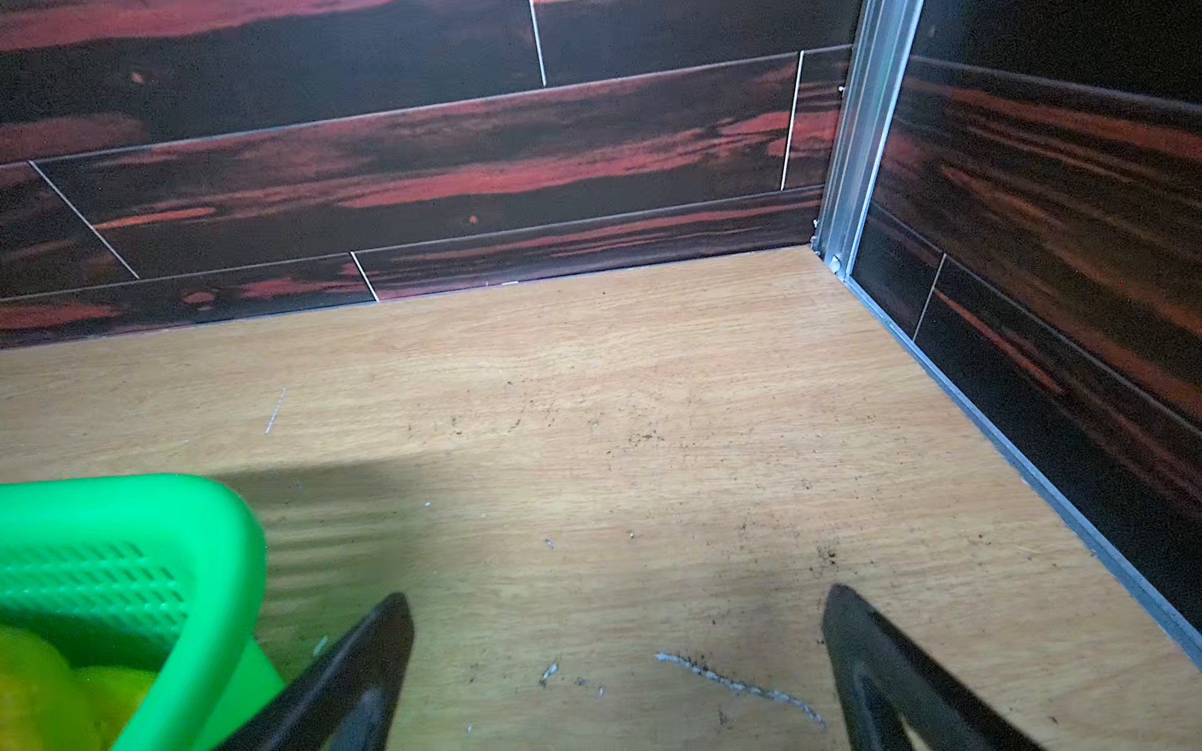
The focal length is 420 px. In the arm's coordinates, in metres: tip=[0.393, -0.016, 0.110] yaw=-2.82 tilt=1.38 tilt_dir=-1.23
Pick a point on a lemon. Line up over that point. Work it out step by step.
Lemon: at (114, 686)
Where the gripper would land: (636, 740)
Offset right in the image ≈ -0.180 m
Offset up in the image ≈ 0.011 m
Image right, in the arm's axes = (cos(yaw), sin(yaw)) = (cos(-2.82), sin(-2.82)) = (-0.949, -0.316)
Image up, in the arm's axes = (-sin(yaw), cos(yaw)) = (0.316, -0.949)
Move = offset right × image right + offset up × image up = -0.180 × (-0.949, -0.316) + 0.011 × (0.316, -0.949) = (0.174, 0.046) m
Target = tip + move = (0.393, -0.016) + (0.174, 0.046) = (0.567, 0.030) m
Length of the move = √(0.174² + 0.046²) = 0.180 m
Lined up before moving (within 0.02 m)? 0.180 ≥ 0.02, so no
